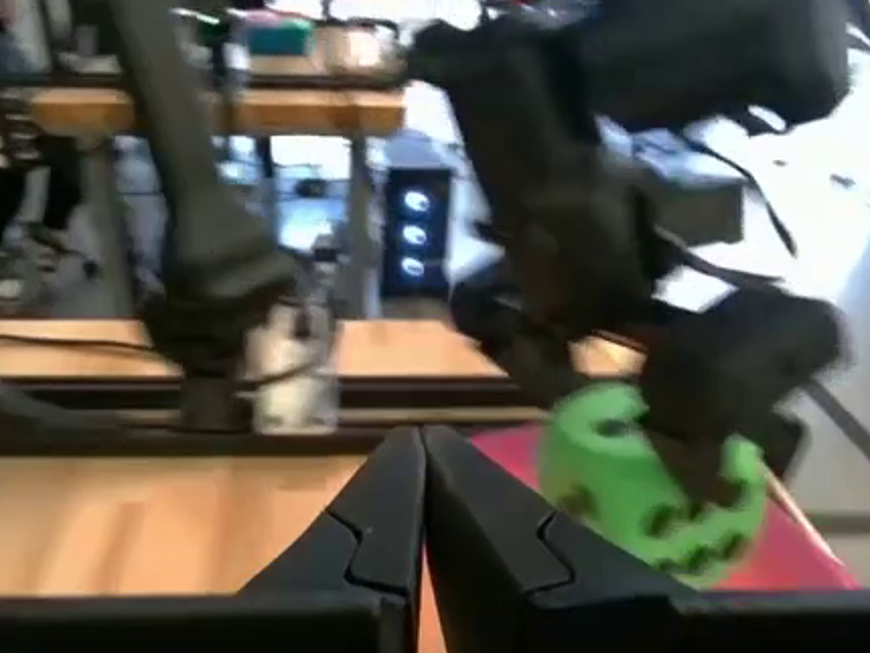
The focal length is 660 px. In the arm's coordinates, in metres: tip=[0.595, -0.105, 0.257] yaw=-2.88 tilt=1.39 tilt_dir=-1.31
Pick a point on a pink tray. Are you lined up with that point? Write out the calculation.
Pink tray: at (791, 564)
Spot straight below the gripper: below the image
Gap right in the image ≈ 0.216 m
Gap up in the image ≈ 0.162 m
Image right, in the arm's axes = (cos(yaw), sin(yaw)) = (cos(-2.88), sin(-2.88)) = (-0.966, -0.259)
Image up, in the arm's axes = (-sin(yaw), cos(yaw)) = (0.259, -0.966)
Move = gap right · image right + gap up · image up = 0.216 · (-0.966, -0.259) + 0.162 · (0.259, -0.966) = (-0.167, -0.212) m
Goal = tip + move = (0.595, -0.105) + (-0.167, -0.212) = (0.428, -0.317) m
Distance to move = √((-0.167)² + (-0.212)²) = 0.270 m
Lined up (within 0.02 m)? 0.270 ≥ 0.02, so no
